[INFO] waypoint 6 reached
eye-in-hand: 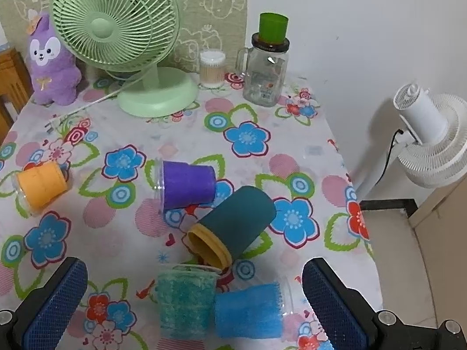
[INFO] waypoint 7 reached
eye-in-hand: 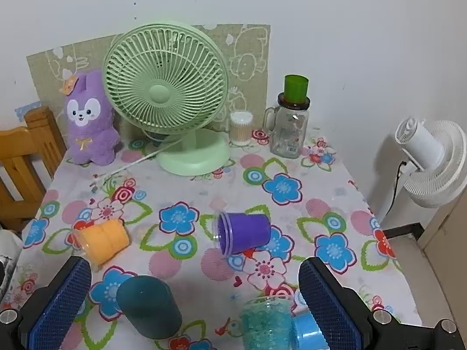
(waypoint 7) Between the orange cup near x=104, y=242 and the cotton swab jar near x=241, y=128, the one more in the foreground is the orange cup.
